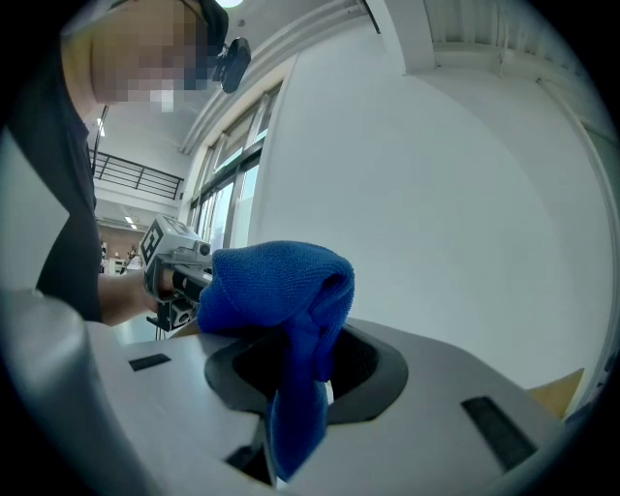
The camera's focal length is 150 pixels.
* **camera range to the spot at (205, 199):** 250.5 centimeters.
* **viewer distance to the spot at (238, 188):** 176.5 centimeters.
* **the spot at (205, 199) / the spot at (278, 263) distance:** 333.3 centimeters.
